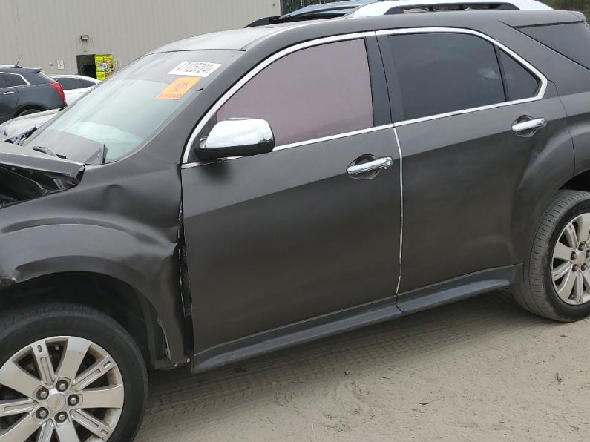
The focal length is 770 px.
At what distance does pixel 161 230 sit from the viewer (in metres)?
3.27

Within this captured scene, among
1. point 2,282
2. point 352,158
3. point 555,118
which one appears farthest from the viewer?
point 555,118

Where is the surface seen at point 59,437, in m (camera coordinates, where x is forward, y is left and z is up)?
(3.03, 0.96, -0.89)

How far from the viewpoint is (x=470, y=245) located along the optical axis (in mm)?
4189

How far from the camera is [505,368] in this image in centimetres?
419

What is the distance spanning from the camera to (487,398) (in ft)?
12.7

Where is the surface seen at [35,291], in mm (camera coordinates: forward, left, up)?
(3191, 1109, -303)

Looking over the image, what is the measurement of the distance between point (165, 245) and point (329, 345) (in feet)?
5.27

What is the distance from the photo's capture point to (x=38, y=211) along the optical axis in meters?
3.05

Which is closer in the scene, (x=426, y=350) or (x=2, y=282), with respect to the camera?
(x=2, y=282)

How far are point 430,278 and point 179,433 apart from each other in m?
1.53

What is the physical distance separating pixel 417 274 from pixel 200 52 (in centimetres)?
161

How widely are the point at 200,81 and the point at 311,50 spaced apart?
0.58m

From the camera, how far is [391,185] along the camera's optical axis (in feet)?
12.6

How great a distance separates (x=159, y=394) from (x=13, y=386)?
3.86 ft

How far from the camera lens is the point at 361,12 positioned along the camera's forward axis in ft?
13.9

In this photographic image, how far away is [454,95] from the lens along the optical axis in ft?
13.7

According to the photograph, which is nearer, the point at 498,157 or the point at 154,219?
the point at 154,219

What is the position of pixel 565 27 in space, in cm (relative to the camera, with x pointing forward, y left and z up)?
(470, -157, 113)

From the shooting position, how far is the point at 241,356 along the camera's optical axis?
351cm

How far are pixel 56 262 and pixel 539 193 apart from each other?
270 centimetres

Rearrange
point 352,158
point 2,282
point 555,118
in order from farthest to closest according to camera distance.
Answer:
point 555,118, point 352,158, point 2,282
